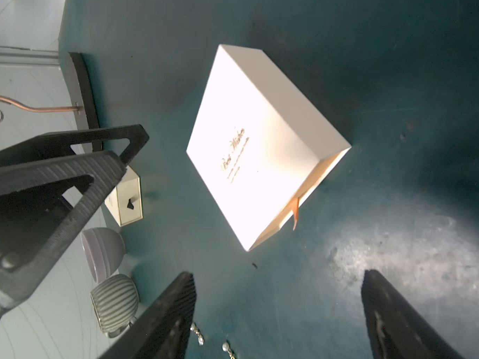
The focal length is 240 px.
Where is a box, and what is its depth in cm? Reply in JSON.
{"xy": [266, 147], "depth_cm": 13.0}
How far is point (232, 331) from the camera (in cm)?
27.1
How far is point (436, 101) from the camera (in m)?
0.11
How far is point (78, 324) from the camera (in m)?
0.60
